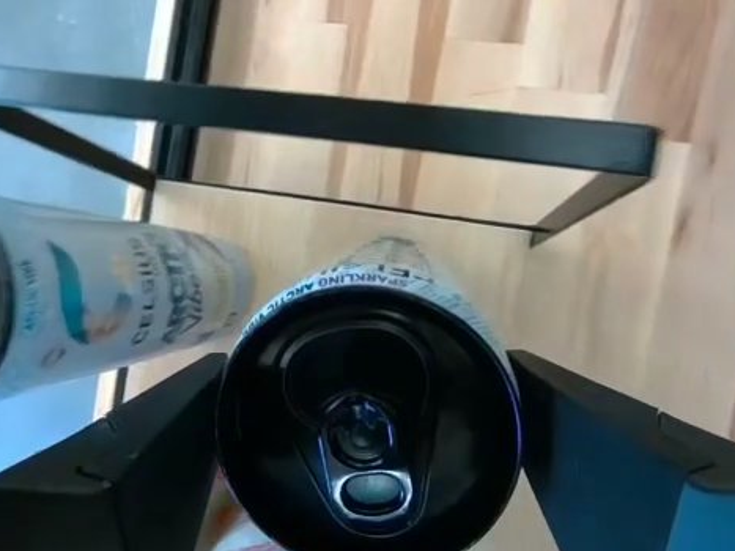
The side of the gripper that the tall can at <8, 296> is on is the left.
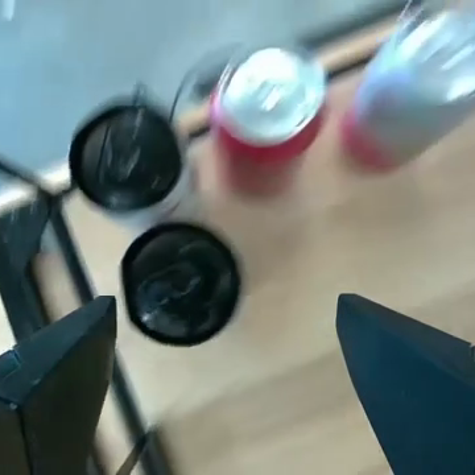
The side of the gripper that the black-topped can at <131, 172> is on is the left.
